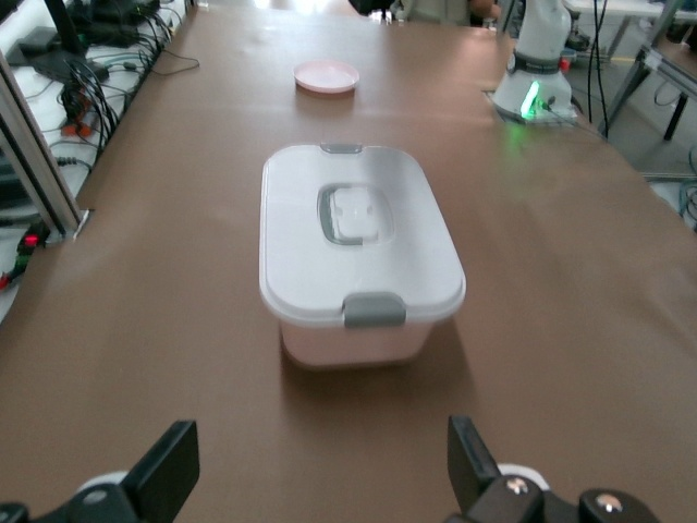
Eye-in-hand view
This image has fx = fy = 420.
Q: What depth would a depth sensor at the camera report for the spot at pixel (71, 45)? Use a full sentence.
A: The distance from the camera to the spot at pixel (71, 45) is 1022 mm.
Q: How far does the camera sit from the spot at pixel (86, 445)? Use a full sentence.
A: From where the picture was taken, the spot at pixel (86, 445) is about 465 mm away.
Q: What's the distance from my viewpoint to the spot at pixel (550, 120)? Use a full sentence.
A: Measured from the camera, the spot at pixel (550, 120) is 1123 mm away.
Q: is the camera less than 400 mm away from the spot at pixel (512, 233)
Return a boolean.
A: false
Q: Compute the depth of the spot at pixel (294, 484) in camera coordinates. Use a full sentence.
A: In camera coordinates, the spot at pixel (294, 484) has a depth of 459 mm.
Q: Tell me if the spot at pixel (466, 315) is beyond 300 mm from the camera. Return a boolean.
A: true
Q: How far does the camera sit from the spot at pixel (256, 168)? Use a full sentence.
A: The image puts the spot at pixel (256, 168) at a depth of 851 mm.
Q: Roughly how far is the spot at pixel (256, 168) from the spot at pixel (466, 315) in the actual scene? Use a full sentence.
A: Going straight from the spot at pixel (256, 168) to the spot at pixel (466, 315) covers 503 mm.
